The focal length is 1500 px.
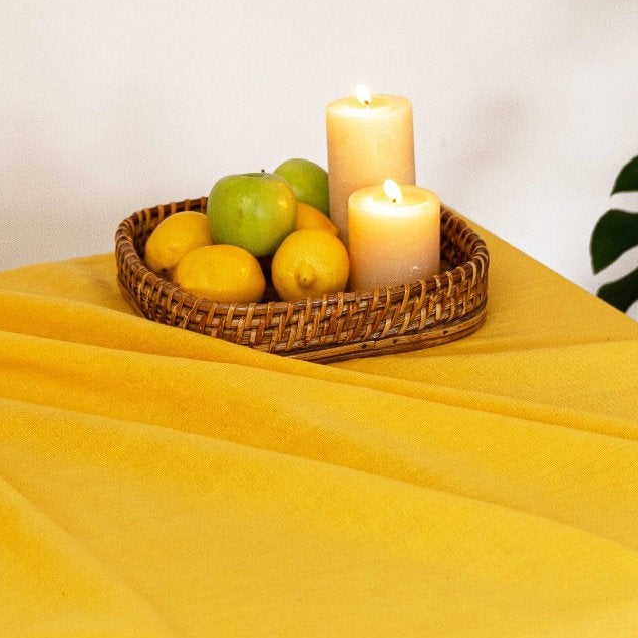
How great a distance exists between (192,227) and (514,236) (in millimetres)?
802

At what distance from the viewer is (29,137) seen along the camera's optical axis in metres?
1.67

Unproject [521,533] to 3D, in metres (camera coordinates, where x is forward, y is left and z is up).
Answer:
(0.87, -0.12, -0.12)

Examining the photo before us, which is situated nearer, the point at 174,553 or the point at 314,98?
the point at 174,553

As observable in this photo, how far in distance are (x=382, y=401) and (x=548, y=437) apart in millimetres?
117

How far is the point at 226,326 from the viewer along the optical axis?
112cm

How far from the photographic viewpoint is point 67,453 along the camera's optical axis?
102 cm

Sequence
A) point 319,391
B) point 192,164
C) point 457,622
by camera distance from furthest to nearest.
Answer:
point 192,164
point 319,391
point 457,622

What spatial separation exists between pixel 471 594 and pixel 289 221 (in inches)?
16.6

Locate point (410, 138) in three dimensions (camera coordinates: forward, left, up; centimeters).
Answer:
(120, -7, 15)

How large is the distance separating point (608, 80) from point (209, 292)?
3.02 feet

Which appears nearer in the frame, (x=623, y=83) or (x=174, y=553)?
(x=174, y=553)

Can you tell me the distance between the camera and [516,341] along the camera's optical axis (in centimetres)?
115

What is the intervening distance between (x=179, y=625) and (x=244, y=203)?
43 centimetres

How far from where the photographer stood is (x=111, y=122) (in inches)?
66.9

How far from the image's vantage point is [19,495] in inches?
36.9

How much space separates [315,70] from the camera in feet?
5.77

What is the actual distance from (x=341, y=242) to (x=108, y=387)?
0.22 meters

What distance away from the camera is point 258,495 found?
95 centimetres

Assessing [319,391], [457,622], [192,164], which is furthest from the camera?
[192,164]

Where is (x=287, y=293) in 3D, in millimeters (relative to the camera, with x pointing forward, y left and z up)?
(1153, 24, 20)

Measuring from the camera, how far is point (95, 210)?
174 cm

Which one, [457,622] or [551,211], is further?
[551,211]
